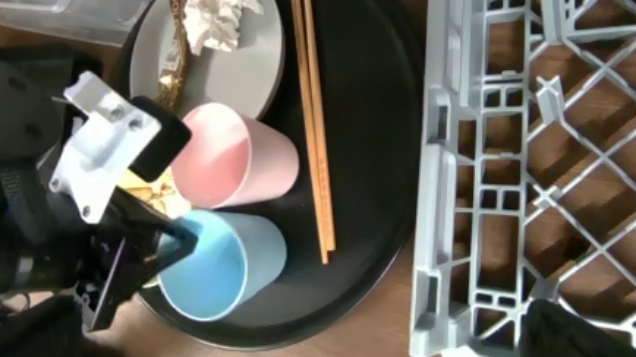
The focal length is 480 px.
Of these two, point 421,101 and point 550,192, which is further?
point 421,101

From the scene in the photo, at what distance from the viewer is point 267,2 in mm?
414

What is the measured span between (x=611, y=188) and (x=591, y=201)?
1.4cm

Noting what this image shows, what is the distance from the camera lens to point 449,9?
26.1 centimetres

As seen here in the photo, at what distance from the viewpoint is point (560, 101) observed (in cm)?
24.6

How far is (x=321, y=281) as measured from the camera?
1.266 feet

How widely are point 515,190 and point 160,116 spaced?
226 millimetres

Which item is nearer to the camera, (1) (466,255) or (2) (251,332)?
(1) (466,255)

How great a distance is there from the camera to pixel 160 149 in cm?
27.9

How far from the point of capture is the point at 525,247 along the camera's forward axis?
31.5 centimetres

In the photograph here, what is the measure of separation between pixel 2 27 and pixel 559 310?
79.7cm

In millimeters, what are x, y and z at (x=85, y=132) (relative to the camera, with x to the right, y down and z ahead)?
(-130, -26, 260)

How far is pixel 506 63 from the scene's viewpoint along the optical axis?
0.32 meters

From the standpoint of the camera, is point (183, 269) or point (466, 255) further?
point (183, 269)

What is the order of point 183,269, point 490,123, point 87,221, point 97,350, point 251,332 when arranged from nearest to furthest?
point 87,221 < point 490,123 < point 183,269 < point 251,332 < point 97,350

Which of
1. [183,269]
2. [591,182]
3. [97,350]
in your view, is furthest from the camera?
[97,350]

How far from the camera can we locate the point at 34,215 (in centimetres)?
23.1

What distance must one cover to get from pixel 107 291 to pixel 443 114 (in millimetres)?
209

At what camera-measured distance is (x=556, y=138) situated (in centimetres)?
30.6

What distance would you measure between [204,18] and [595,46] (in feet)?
0.99

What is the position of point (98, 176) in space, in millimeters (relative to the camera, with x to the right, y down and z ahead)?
(-119, -1, 254)

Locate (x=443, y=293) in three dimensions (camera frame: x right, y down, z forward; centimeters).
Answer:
(6.8, 6.3, 26.8)

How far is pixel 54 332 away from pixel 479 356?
0.893 ft
